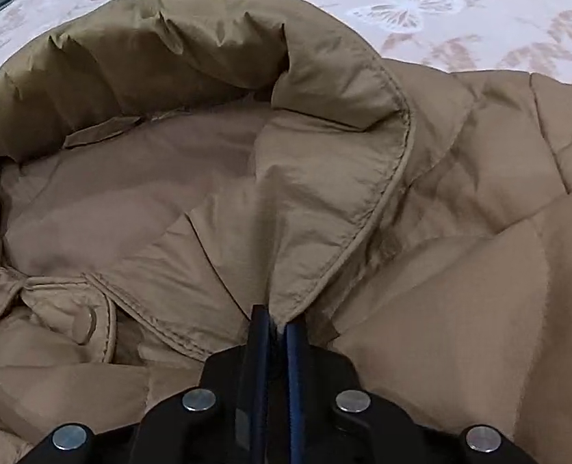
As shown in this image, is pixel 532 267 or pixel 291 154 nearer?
pixel 532 267

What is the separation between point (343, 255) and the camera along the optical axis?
106 mm

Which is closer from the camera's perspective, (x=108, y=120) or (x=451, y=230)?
(x=451, y=230)

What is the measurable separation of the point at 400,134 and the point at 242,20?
0.190 feet

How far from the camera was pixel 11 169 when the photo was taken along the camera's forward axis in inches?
7.38

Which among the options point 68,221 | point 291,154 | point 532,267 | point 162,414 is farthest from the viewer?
point 68,221

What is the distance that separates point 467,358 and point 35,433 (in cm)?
11.6

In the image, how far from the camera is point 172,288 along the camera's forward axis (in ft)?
0.41

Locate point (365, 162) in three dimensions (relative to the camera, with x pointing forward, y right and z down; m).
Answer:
(0.111, 0.022, -0.019)

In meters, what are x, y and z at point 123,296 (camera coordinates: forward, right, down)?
(0.126, -0.051, 0.021)

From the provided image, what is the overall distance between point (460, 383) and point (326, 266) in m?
0.04

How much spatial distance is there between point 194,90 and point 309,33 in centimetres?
5.8

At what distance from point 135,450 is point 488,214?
10.1 cm

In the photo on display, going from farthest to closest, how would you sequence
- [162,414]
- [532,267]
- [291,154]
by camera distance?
[291,154] > [532,267] > [162,414]

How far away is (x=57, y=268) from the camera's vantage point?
0.15 metres

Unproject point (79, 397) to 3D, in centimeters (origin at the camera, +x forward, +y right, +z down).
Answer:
(10.1, -5.7, 4.7)

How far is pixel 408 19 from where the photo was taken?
0.21m

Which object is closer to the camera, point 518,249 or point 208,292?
point 518,249

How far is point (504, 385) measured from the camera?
8.4 centimetres

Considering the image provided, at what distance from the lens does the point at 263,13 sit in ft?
0.37

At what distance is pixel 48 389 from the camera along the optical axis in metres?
0.10

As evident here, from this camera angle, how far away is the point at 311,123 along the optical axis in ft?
0.41

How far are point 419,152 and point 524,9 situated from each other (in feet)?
0.55
